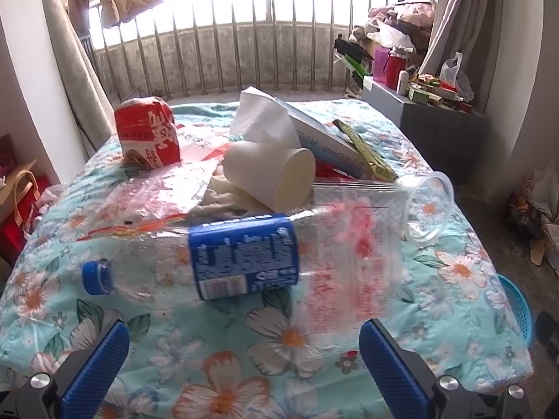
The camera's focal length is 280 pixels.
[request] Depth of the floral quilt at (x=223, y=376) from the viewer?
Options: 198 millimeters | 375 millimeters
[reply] 198 millimeters
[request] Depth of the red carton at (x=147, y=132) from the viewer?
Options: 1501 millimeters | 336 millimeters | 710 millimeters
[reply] 336 millimeters
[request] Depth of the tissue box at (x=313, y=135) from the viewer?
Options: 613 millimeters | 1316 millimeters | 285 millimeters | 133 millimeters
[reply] 285 millimeters
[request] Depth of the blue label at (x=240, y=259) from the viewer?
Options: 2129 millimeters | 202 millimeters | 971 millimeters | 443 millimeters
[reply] 202 millimeters
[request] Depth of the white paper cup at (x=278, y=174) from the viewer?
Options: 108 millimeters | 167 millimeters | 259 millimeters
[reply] 259 millimeters
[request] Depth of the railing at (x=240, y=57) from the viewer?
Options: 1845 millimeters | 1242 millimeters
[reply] 1845 millimeters
